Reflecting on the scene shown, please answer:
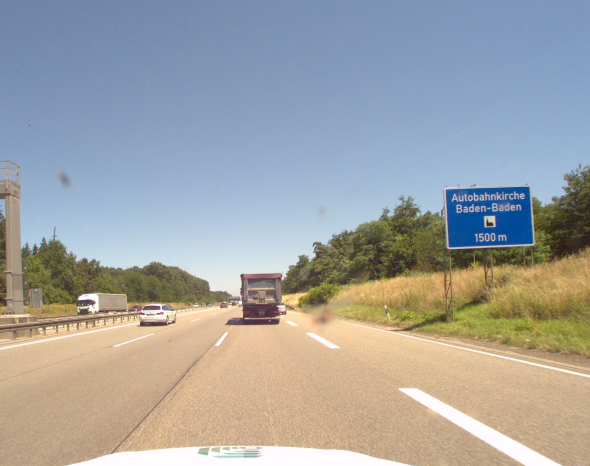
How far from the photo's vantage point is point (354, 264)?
71.2 m

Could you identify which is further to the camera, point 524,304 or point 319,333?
point 319,333

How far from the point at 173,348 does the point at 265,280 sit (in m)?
12.2

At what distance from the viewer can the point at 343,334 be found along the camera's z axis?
17.6m

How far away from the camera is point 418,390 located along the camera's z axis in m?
7.03

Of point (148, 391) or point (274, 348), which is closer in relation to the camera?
point (148, 391)

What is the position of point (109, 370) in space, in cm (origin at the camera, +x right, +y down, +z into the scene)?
(-431, 311, 834)

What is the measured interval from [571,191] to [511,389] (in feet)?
136

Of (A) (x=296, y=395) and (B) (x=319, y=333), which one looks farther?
(B) (x=319, y=333)

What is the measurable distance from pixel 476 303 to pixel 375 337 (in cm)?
699

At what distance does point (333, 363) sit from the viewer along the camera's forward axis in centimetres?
946

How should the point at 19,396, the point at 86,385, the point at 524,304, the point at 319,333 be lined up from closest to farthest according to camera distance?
the point at 19,396
the point at 86,385
the point at 524,304
the point at 319,333

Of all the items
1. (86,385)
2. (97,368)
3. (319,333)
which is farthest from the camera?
(319,333)

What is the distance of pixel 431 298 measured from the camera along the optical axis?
23532 millimetres

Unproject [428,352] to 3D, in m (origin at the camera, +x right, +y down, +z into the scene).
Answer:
(3.68, 3.37, 11.68)

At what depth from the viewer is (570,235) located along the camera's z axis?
46341mm

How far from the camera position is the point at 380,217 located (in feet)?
256

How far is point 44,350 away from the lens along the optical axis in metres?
11.7

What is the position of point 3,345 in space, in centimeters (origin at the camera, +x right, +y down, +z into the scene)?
(-1144, 425, 1350)

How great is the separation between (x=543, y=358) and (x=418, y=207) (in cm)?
6812

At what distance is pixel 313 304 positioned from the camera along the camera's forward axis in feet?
173

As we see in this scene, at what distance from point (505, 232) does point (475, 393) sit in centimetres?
1476

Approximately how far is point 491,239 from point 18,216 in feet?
74.1
